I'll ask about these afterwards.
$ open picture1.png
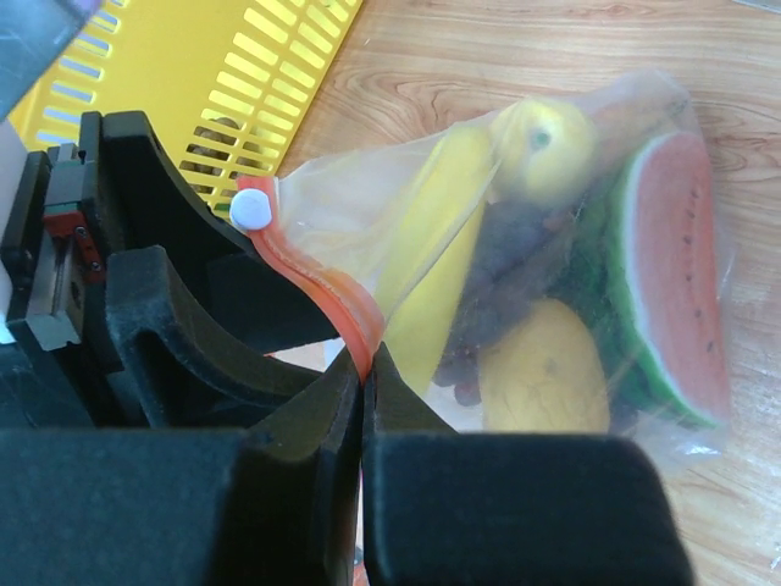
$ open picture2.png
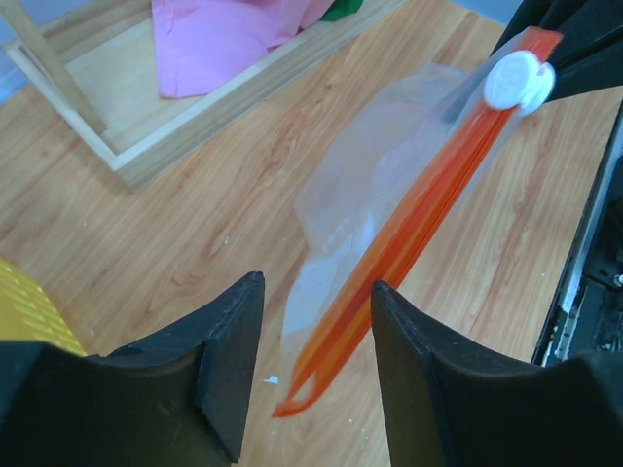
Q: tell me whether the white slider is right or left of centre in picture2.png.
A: right
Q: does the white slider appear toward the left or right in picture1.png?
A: left
